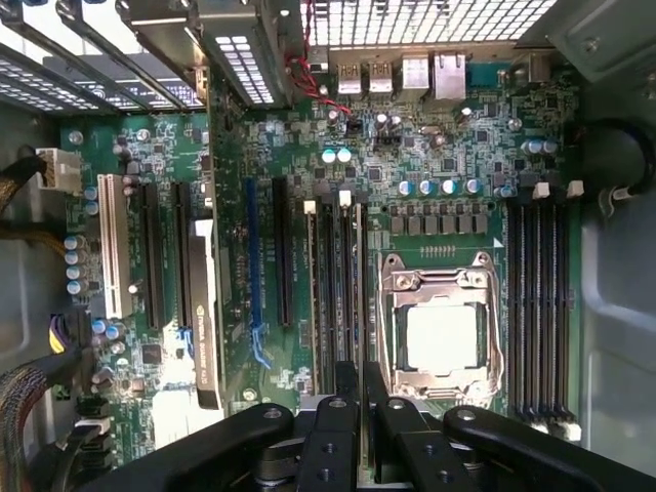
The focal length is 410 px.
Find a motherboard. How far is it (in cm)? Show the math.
Position in the image: (256, 250)
Endpoints: (69, 277), (580, 248)
Size in the image = sqrt((580 - 69)^2 + (277 - 248)^2) = 512 px
Physical size: about 31.6 cm
Depth = focal length * physical size / size in the image = 410 * 31.6 / 512 = 25.3 cm
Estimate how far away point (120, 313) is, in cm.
23.8
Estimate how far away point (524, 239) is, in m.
0.250
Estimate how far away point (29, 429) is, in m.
0.227
